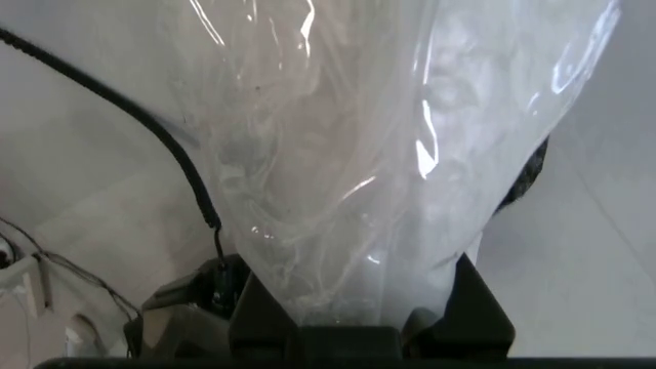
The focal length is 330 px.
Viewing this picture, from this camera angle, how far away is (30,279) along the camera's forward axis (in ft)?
3.989

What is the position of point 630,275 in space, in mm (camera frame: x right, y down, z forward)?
(464, 137, 501)

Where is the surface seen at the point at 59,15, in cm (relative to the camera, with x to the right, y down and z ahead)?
(-59.7, -37.9, 72.0)

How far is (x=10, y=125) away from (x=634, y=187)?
1437 mm

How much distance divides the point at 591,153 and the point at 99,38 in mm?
939

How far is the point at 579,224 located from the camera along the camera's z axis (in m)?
0.501

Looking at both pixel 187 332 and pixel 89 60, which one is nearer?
pixel 187 332

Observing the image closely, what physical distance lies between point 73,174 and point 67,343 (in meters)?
0.906

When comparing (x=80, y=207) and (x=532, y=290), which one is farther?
(x=80, y=207)

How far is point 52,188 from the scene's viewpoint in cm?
98.4

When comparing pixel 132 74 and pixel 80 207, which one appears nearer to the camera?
pixel 132 74

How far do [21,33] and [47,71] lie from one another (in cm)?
10.2

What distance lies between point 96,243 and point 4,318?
95.4cm

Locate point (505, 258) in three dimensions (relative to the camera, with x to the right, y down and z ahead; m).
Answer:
(0.306, 0.126, 0.566)

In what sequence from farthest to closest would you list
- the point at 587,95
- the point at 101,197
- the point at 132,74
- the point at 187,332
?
the point at 101,197 > the point at 132,74 > the point at 187,332 > the point at 587,95

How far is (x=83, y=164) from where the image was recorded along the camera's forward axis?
0.888 m

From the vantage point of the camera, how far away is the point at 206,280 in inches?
20.77

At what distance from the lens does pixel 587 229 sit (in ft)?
1.636

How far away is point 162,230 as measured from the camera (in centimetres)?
88.6

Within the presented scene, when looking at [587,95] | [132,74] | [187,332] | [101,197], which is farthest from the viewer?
[101,197]

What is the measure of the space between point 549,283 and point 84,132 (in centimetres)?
108.8

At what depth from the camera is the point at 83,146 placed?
86.0 cm

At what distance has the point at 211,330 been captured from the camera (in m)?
0.516
